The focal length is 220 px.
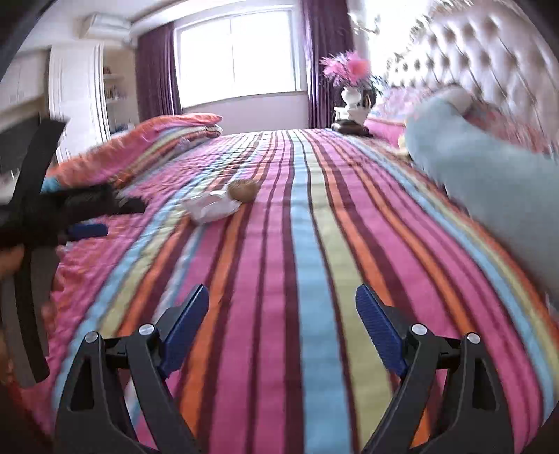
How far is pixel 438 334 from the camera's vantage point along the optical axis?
144mm

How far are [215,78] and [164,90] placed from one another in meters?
0.70

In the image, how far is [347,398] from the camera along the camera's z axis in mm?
116

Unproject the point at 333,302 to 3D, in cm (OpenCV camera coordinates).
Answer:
(4.8, 7.0, 19.4)

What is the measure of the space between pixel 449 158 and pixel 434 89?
556 millimetres

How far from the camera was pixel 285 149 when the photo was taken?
0.76 m

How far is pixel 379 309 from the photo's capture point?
87 mm

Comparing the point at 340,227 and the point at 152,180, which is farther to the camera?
the point at 152,180

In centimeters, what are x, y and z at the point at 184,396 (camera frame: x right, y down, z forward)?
(-8.0, 13.4, 11.9)

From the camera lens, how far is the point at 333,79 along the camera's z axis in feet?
5.15

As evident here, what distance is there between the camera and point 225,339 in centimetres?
16.8

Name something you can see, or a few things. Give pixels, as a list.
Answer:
- tufted headboard (489, 59)

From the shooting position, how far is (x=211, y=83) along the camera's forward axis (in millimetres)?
2208

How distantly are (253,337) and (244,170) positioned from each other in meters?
0.47

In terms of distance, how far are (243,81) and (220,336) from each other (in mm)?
2895

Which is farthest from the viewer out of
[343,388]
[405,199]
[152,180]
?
[152,180]

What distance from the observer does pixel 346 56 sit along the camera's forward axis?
1318mm

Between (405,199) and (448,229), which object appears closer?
(448,229)
